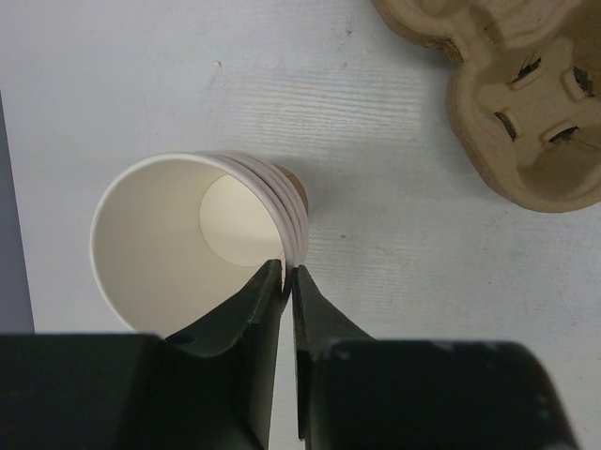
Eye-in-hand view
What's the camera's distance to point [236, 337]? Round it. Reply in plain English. In camera coordinates, point [236, 337] has a depth of 8 centimeters.
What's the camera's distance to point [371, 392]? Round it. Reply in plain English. In camera coordinates, point [371, 392] has a depth of 3 centimeters.
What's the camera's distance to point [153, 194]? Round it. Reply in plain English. In camera coordinates, point [153, 194] has a depth of 17 centimeters.
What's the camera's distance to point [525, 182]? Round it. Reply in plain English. In camera coordinates, point [525, 182] has a depth of 20 centimeters.
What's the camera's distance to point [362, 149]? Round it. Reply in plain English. In camera coordinates, point [362, 149] has a depth of 27 centimeters.
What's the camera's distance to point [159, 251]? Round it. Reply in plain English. In camera coordinates, point [159, 251] has a depth of 19 centimeters.
